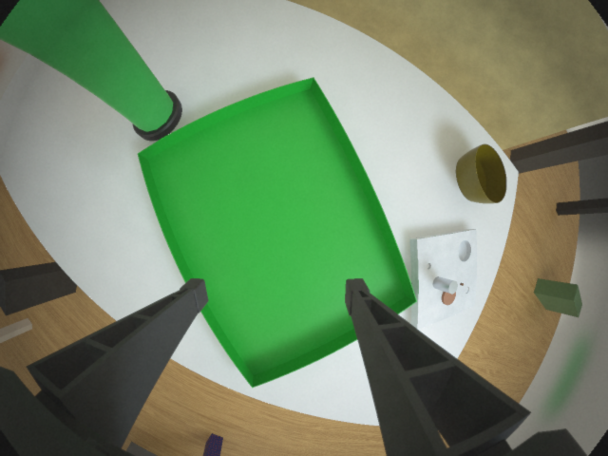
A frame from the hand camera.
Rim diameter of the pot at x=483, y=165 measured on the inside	11.6cm
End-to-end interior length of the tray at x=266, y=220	39.0cm
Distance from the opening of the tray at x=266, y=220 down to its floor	3.3cm
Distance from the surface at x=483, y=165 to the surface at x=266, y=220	47.3cm
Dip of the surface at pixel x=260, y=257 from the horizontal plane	0°
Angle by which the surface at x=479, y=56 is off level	90°
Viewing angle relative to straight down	9°
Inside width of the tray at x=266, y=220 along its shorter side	29.0cm
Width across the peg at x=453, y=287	2.2cm
